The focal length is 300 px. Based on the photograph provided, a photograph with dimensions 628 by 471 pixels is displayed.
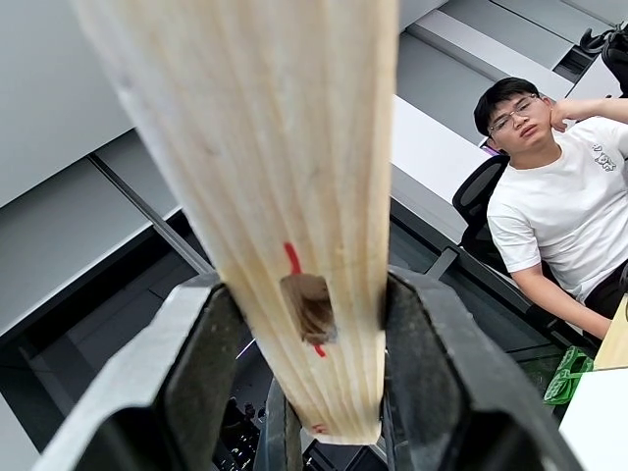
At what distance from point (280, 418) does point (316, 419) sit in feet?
0.046

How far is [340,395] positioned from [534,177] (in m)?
1.201

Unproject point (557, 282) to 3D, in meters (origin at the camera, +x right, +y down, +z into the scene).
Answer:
(0.901, 0.107, 1.097)

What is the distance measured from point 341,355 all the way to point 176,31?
8.3 cm

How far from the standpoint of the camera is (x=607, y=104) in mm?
920

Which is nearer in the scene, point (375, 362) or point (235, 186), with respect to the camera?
point (235, 186)

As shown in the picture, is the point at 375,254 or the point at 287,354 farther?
the point at 287,354

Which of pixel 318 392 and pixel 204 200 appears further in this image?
pixel 318 392

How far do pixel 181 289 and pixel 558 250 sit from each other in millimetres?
1288

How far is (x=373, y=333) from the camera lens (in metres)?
0.085

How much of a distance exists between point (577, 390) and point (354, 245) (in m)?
0.683

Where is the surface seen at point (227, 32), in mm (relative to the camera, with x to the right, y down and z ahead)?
(-12, -32, 43)

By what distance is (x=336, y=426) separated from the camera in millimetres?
118

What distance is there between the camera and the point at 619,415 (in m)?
0.412

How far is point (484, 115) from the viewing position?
1.009m

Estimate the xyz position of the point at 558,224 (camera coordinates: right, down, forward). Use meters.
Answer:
(0.811, -0.095, 0.983)

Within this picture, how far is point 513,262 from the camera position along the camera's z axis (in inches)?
41.73

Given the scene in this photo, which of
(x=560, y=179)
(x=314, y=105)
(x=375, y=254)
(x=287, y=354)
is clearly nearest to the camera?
(x=314, y=105)

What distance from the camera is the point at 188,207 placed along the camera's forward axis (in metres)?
0.062

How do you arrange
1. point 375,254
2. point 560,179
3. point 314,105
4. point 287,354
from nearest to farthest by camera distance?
point 314,105, point 375,254, point 287,354, point 560,179

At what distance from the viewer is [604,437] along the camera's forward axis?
0.408 metres

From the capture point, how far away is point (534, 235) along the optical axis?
103.3 cm
